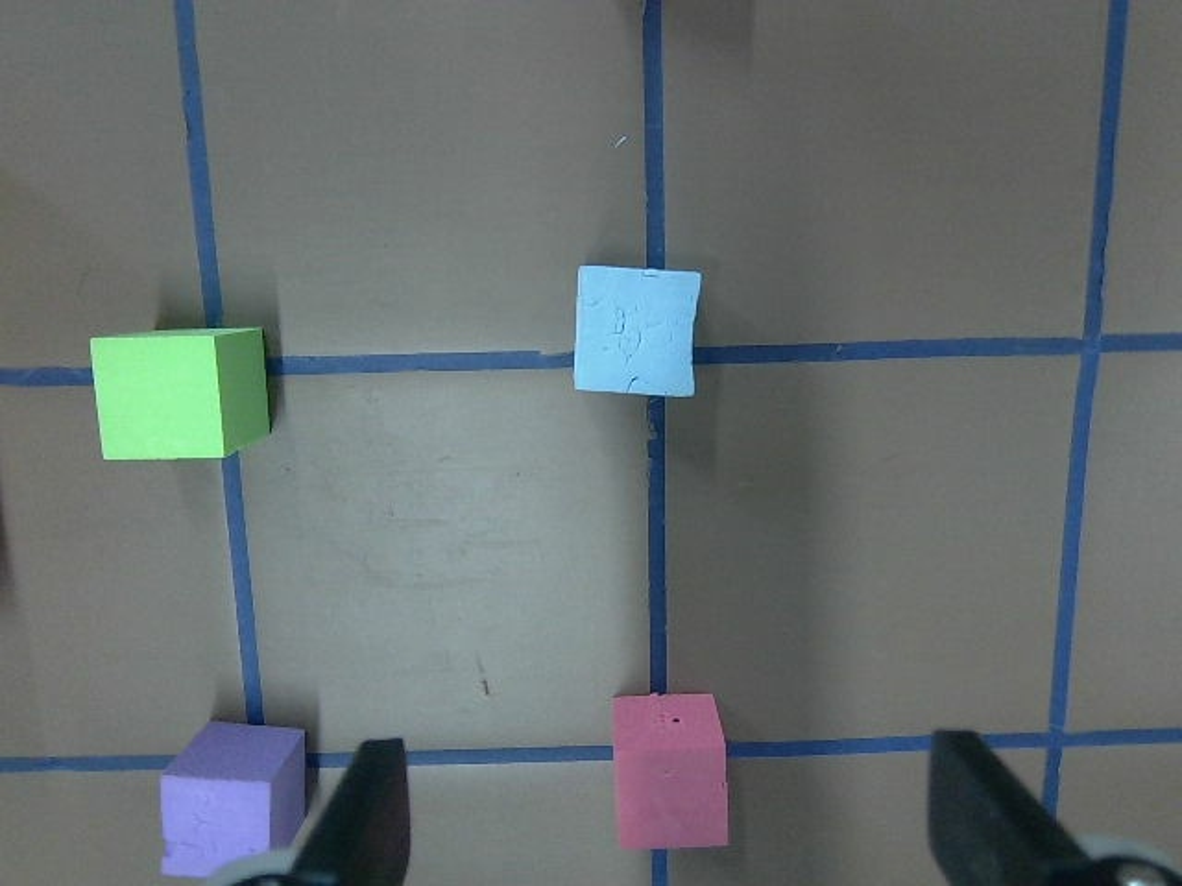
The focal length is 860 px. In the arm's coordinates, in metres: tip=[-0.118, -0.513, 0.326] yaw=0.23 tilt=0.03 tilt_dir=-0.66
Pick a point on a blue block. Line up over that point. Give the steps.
Blue block: pixel (634, 318)
Spot straight below the gripper: (612, 470)
Offset right in the picture ≈ 0.010 m
Offset up in the picture ≈ 0.085 m
Picture right, in the arm's axes = (cos(yaw), sin(yaw)) = (cos(0.23), sin(0.23)) = (0.974, 0.228)
Picture up, in the arm's axes = (-sin(yaw), cos(yaw)) = (-0.228, 0.974)
Move = offset right · picture right + offset up · picture up = 0.010 · (0.974, 0.228) + 0.085 · (-0.228, 0.974) = (-0.010, 0.085) m
Goal = tip + move = (-0.118, -0.513) + (-0.010, 0.085) = (-0.128, -0.428) m
Distance to move = √((-0.010)² + 0.085²) = 0.086 m
Lined up before the move (within 0.02 m)? 0.086 ≥ 0.02, so no
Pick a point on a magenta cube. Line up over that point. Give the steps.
Magenta cube: pixel (667, 737)
Spot straight below the gripper: (612, 470)
Offset right in the picture ≈ 0.026 m
Offset up in the picture ≈ -0.142 m
Picture right, in the arm's axes = (cos(yaw), sin(yaw)) = (cos(0.23), sin(0.23)) = (0.974, 0.228)
Picture up, in the arm's axes = (-sin(yaw), cos(yaw)) = (-0.228, 0.974)
Move = offset right · picture right + offset up · picture up = 0.026 · (0.974, 0.228) + (-0.142) · (-0.228, 0.974) = (0.058, -0.132) m
Goal = tip + move = (-0.118, -0.513) + (0.058, -0.132) = (-0.060, -0.645) m
Distance to move = √(0.058² + (-0.132)²) = 0.144 m
Lined up before the move (within 0.02 m)? 0.144 ≥ 0.02, so no
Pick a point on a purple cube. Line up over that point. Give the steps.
Purple cube: pixel (231, 792)
Spot straight below the gripper: (612, 470)
Offset right in the picture ≈ -0.209 m
Offset up in the picture ≈ -0.163 m
Picture right, in the arm's axes = (cos(yaw), sin(yaw)) = (cos(0.23), sin(0.23)) = (0.974, 0.228)
Picture up, in the arm's axes = (-sin(yaw), cos(yaw)) = (-0.228, 0.974)
Move = offset right · picture right + offset up · picture up = -0.209 · (0.974, 0.228) + (-0.163) · (-0.228, 0.974) = (-0.166, -0.206) m
Goal = tip + move = (-0.118, -0.513) + (-0.166, -0.206) = (-0.284, -0.719) m
Distance to move = √((-0.166)² + (-0.206)²) = 0.265 m
Lined up before the move (within 0.02 m)? 0.265 ≥ 0.02, so no
